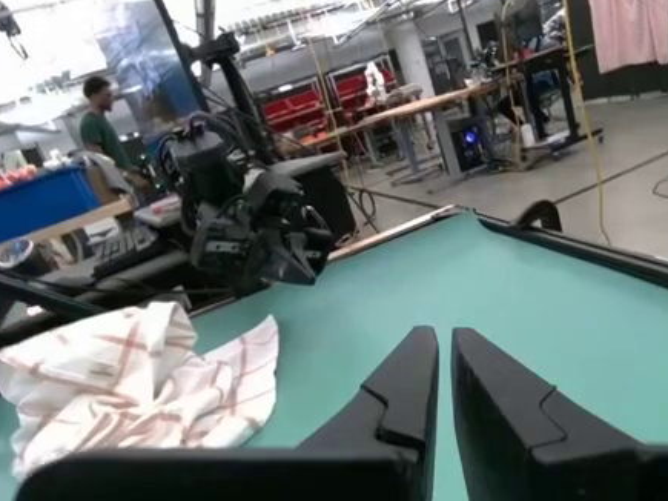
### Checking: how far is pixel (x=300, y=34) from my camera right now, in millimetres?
4999 millimetres.

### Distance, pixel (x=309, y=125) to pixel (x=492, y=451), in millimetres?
5143 millimetres.

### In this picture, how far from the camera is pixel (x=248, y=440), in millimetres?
452 millimetres.

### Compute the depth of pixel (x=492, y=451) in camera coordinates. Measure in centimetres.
7.6 centimetres.

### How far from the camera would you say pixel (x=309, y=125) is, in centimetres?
505.2 centimetres.

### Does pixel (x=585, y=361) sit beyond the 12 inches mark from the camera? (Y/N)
Y.

